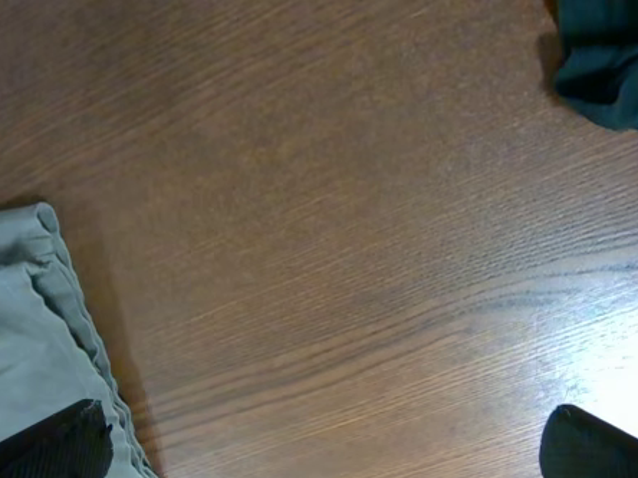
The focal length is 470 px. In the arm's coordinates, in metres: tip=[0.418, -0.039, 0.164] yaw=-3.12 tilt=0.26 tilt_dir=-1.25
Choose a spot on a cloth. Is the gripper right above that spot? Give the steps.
Cloth: pixel (611, 81)
Spot straight below the gripper: (350, 263)
Gap right in the picture ≈ 0.125 m
Gap up in the picture ≈ 0.095 m
Picture right, in the arm's axes = (cos(yaw), sin(yaw)) = (cos(-3.12), sin(-3.12)) = (-1.000, -0.022)
Picture up, in the arm's axes = (-sin(yaw), cos(yaw)) = (0.022, -1.000)
Move = gap right * picture right + gap up * picture up = 0.125 * (-1.000, -0.022) + 0.095 * (0.022, -1.000) = (-0.123, -0.098) m
Goal = tip + move = (0.418, -0.039) + (-0.123, -0.098) = (0.295, -0.137) m
Distance to move = sqrt((-0.123)^2 + (-0.098)^2) = 0.157 m
Lined up (within 0.02 m)? 0.157 >= 0.02, so no
